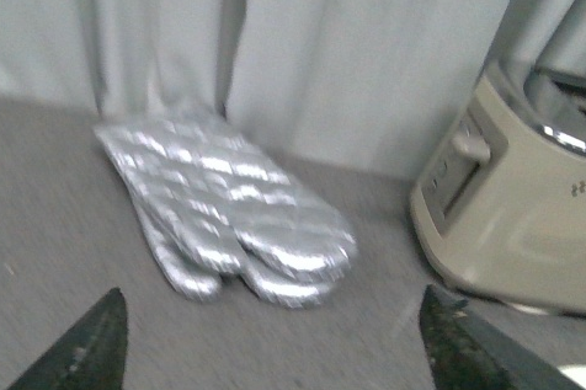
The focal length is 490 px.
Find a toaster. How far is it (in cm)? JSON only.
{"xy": [513, 198], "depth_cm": 41.3}
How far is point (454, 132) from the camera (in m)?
0.483
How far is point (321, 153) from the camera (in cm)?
62.9
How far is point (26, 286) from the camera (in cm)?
39.6
